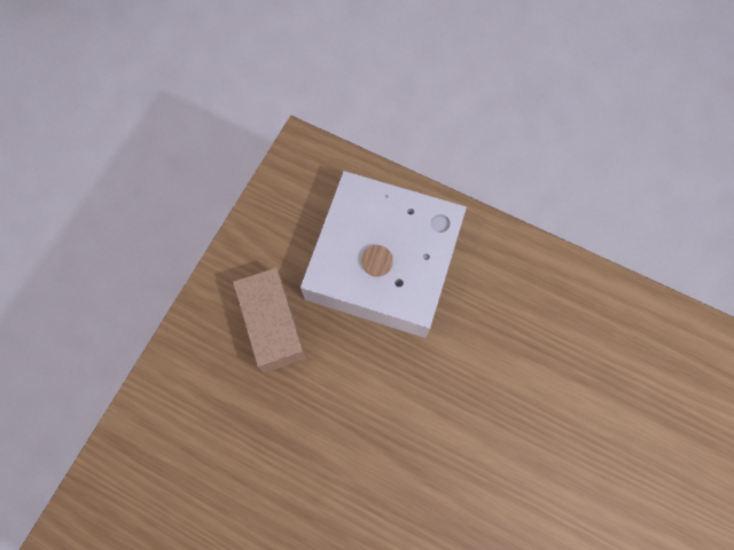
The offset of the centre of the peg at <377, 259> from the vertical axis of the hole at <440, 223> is 111 millimeters.
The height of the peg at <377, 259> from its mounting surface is 9 millimeters.
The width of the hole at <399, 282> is 13 millimeters.
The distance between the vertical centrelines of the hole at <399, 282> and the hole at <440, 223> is 111 millimeters.
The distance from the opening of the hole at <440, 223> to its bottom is 9 millimeters.
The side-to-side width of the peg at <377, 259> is 45 millimeters.
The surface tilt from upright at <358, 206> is 90 degrees.
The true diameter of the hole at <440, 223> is 29 millimeters.
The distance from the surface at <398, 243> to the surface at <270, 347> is 237 millimeters.
